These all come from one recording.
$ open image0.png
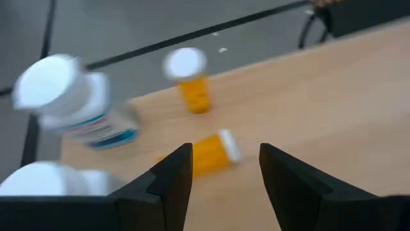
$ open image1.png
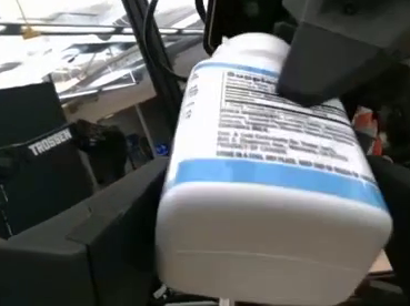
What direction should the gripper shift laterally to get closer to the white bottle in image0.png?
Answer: left
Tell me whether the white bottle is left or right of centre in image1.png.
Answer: right
